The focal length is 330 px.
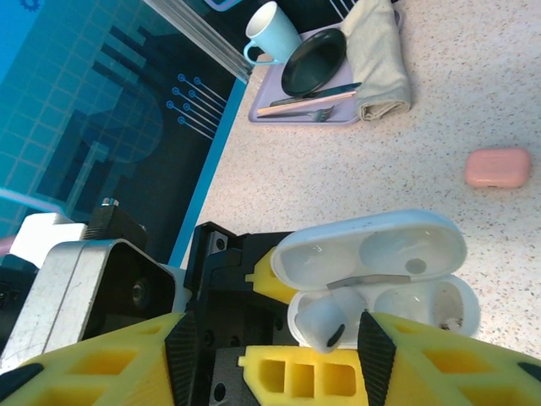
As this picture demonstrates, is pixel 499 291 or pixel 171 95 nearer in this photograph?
pixel 499 291

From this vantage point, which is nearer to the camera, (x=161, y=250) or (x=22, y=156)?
(x=22, y=156)

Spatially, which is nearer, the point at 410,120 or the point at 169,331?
the point at 169,331

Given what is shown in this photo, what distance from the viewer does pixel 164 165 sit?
77.1 centimetres

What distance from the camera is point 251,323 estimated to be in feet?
0.509

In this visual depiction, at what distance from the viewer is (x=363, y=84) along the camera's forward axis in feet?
1.734

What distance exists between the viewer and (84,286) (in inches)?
3.49

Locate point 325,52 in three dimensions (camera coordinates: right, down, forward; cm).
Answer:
(10.4, -29.7, 63.3)

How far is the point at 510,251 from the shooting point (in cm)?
33.1

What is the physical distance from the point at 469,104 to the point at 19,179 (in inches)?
28.68

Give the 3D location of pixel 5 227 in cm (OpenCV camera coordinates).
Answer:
(-46.9, 3.8, 57.6)

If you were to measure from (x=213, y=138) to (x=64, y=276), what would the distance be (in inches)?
31.28

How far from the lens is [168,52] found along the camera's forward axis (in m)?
0.763

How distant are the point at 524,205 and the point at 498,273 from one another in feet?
0.251

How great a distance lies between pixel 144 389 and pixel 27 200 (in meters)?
0.683

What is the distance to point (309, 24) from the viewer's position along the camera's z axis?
68.5 cm

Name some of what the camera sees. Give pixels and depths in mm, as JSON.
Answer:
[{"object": "open white charging case", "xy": [379, 278], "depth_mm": 105}]

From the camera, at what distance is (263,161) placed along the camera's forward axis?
2.172 feet
